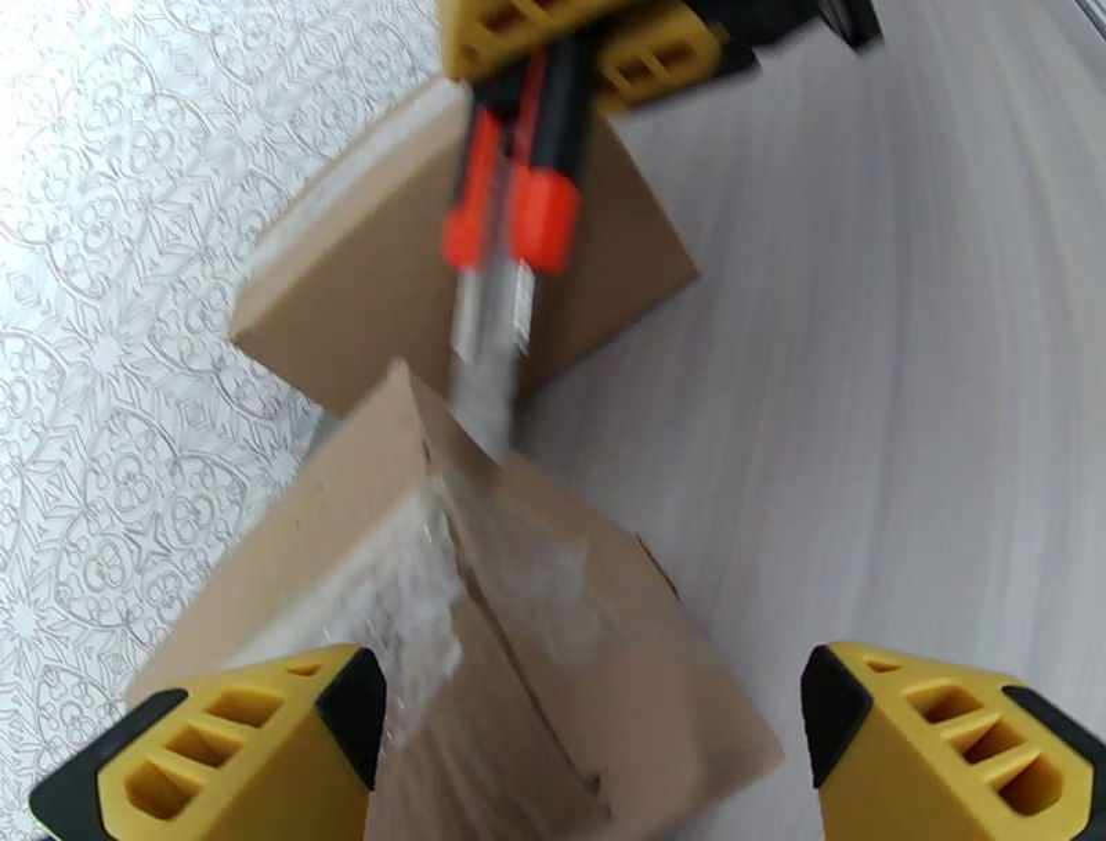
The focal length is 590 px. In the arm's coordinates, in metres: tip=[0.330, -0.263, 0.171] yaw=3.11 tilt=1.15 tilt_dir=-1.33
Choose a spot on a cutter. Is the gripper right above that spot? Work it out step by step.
Cutter: pixel (505, 277)
Going straight down, the gripper lands at: (785, 708)
Offset right in the image ≈ -0.011 m
Offset up in the image ≈ 0.082 m
Image right, in the arm's axes = (cos(yaw), sin(yaw)) = (cos(3.11), sin(3.11)) = (-1.000, 0.032)
Image up, in the arm's axes = (-sin(yaw), cos(yaw)) = (-0.032, -1.000)
Move = offset right · image right + offset up · image up = -0.011 · (-1.000, 0.032) + 0.082 · (-0.032, -1.000) = (0.008, -0.082) m
Target = tip + move = (0.330, -0.263) + (0.008, -0.082) = (0.338, -0.345) m
Length of the move = √(0.008² + (-0.082)²) = 0.082 m
Lined up (within 0.02 m)? 0.082 ≥ 0.02, so no
